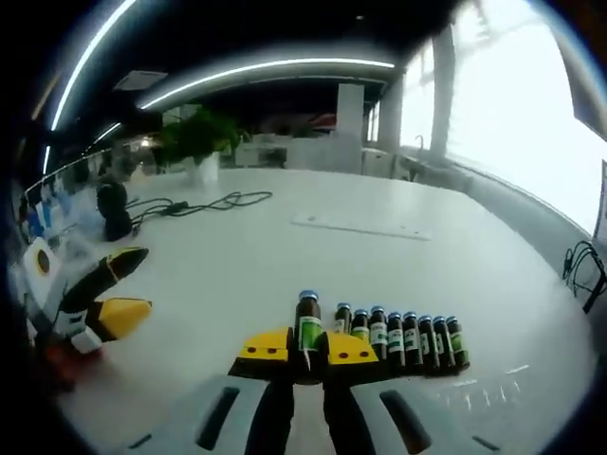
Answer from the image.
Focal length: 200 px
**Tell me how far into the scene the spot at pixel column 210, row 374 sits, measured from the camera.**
~13.1 centimeters

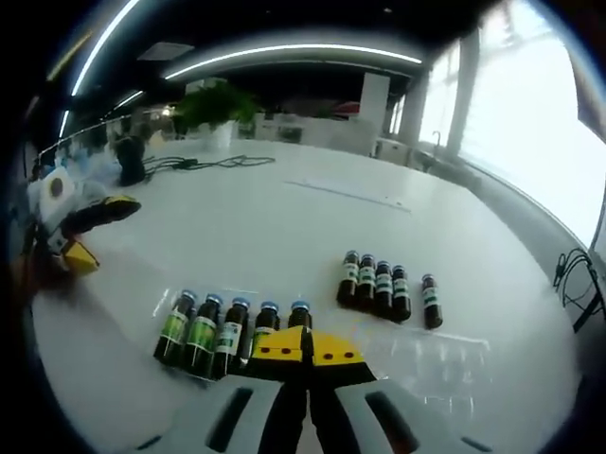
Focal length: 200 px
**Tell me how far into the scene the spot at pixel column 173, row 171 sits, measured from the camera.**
~48.4 centimeters

